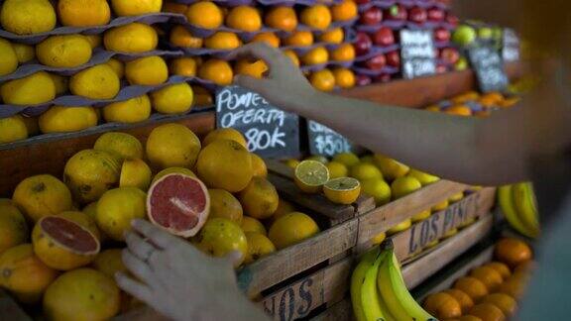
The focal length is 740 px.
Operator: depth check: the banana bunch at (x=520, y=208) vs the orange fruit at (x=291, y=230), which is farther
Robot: banana bunch
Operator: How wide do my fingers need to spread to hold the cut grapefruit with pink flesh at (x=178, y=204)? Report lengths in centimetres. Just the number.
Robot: 10.3
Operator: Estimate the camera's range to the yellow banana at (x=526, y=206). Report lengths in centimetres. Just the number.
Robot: 186.7
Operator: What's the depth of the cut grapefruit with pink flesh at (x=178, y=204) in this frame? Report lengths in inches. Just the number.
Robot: 47.0
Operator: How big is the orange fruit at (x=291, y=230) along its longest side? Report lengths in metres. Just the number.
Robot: 0.087
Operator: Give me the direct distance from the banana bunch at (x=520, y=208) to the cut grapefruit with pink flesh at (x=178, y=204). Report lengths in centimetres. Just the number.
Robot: 102.2
